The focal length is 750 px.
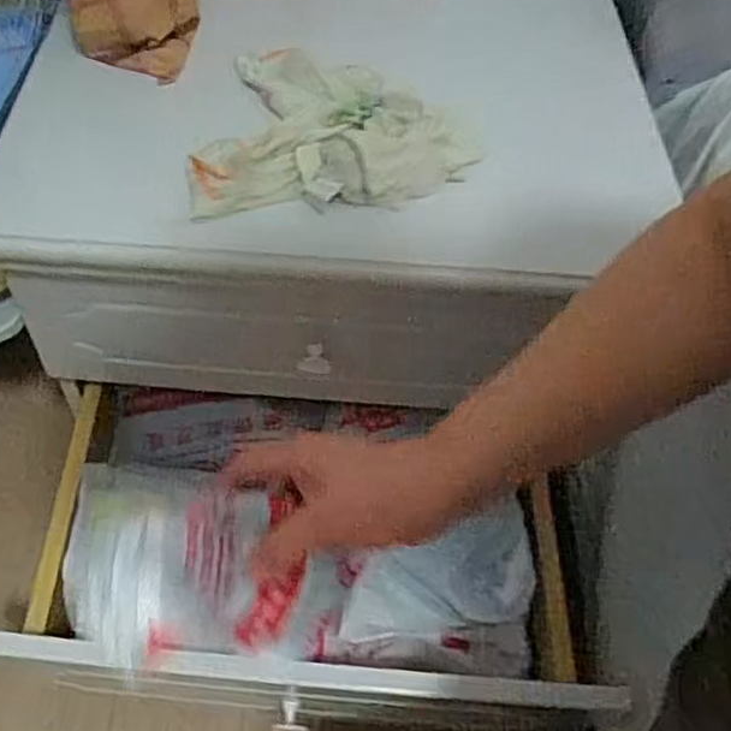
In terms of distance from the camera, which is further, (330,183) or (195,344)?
(195,344)

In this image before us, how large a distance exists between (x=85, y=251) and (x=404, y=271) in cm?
21.4

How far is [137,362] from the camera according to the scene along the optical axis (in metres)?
0.626

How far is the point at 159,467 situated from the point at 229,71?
14.18 inches

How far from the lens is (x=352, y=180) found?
1.666 ft

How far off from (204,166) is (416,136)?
0.150 metres

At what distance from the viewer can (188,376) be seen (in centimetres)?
64.6

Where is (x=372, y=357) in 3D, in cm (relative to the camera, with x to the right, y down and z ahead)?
(0.4, -1.0, 61.3)

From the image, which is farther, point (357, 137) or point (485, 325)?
point (485, 325)

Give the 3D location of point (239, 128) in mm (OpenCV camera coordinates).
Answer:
(-101, -193, 579)

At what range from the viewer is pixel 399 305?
54.6 cm

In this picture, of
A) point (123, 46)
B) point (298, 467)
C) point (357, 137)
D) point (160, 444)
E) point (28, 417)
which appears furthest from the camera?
point (28, 417)

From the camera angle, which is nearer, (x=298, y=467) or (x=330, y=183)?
(x=298, y=467)

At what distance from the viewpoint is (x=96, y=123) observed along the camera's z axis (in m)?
0.580

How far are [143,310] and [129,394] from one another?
15.7 cm

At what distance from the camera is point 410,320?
1.853 ft

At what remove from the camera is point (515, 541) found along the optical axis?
612 millimetres

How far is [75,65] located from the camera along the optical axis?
0.555m

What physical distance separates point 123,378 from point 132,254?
196 mm

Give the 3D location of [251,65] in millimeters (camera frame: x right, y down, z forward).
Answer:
(-91, -243, 573)

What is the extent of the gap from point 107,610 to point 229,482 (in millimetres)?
83

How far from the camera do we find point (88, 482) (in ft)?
2.032

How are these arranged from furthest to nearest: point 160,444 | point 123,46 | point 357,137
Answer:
point 160,444 → point 123,46 → point 357,137
